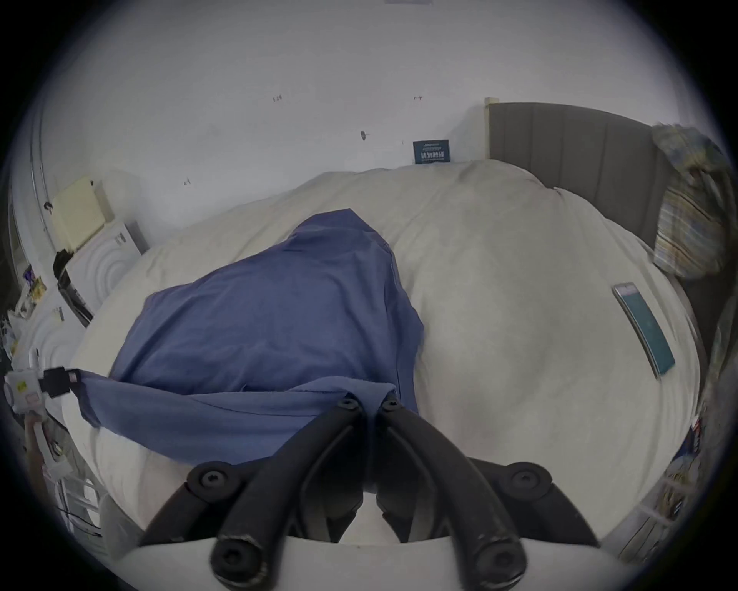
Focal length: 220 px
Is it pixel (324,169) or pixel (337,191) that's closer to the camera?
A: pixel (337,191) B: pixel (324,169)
A: pixel (337,191)
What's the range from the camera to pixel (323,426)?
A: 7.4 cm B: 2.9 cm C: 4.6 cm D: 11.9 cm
A: 7.4 cm
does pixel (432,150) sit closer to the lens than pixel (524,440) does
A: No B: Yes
A: No
